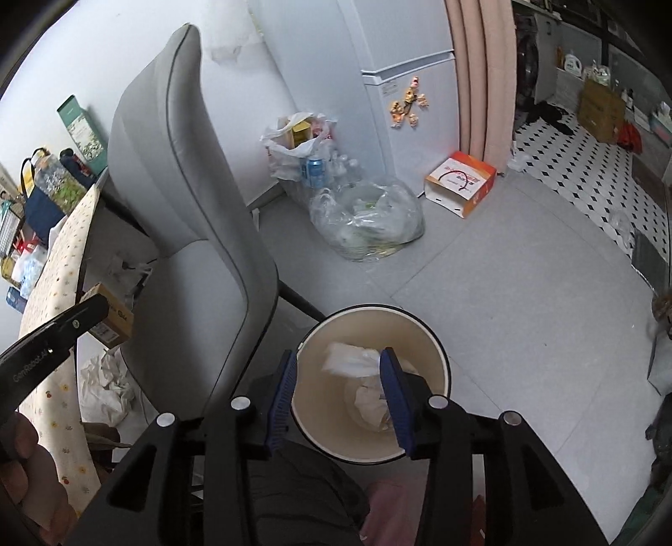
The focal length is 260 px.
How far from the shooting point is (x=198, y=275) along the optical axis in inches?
20.33

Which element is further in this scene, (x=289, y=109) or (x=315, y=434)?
(x=289, y=109)

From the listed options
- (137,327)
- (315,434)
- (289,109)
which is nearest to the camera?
(315,434)

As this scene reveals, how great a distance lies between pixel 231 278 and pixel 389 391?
17.56 inches

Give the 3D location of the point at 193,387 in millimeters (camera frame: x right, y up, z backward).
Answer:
(-261, -182, -397)

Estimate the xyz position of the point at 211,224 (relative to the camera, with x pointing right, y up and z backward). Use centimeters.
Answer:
(-16.3, 8.4, -30.5)

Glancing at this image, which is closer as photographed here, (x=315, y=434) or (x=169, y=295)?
(x=315, y=434)

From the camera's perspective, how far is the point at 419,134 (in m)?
0.746

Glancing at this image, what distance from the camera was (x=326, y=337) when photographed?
0.424m

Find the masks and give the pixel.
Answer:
(353, 360)

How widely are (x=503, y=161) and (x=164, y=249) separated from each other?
1.274 m

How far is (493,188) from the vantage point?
91.5 cm

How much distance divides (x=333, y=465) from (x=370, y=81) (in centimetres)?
85.8

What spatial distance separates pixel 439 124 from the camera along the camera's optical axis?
768 mm

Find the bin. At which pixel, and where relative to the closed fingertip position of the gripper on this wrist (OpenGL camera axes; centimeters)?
(372,384), offset (8.0, -17.9, -41.0)

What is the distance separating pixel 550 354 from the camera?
581 mm

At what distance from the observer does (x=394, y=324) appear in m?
0.403

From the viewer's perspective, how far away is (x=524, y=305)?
67.6 cm

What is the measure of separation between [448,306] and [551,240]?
1.793ft
